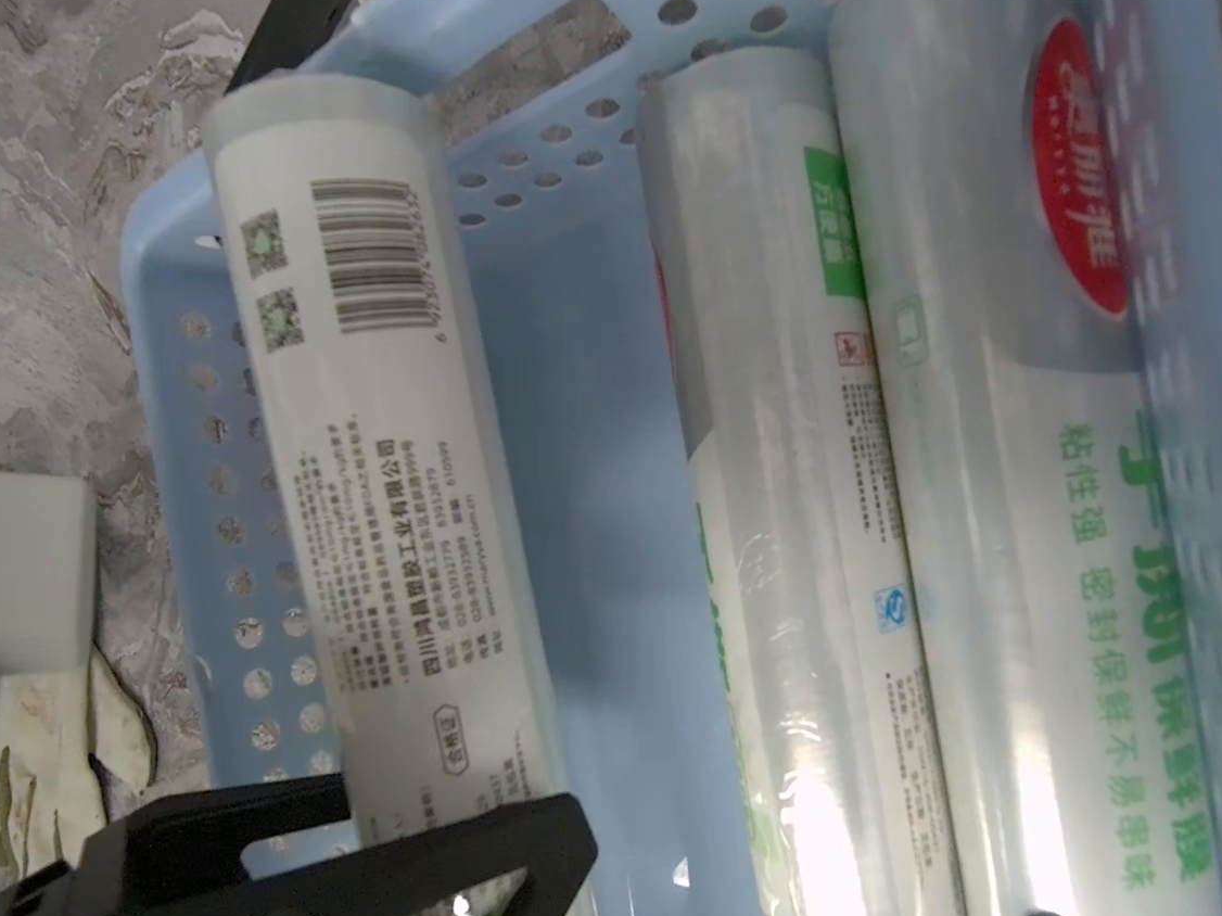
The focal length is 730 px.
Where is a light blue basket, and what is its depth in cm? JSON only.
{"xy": [557, 233], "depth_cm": 23.4}
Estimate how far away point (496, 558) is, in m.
0.142
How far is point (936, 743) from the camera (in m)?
0.167
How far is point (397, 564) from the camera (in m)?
0.133
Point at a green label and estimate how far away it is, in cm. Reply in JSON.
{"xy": [825, 165], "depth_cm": 16.1}
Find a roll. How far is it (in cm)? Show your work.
Pixel: (752, 228)
Endpoints: (721, 650), (916, 619)
Span in the image = sqrt((916 - 721)**2 + (650 - 619)**2) = 197 px
Actual span ~ 4.6 cm
Depth = focal length * actual span / span in the image = 730 * 4.6 / 197 = 17.0 cm
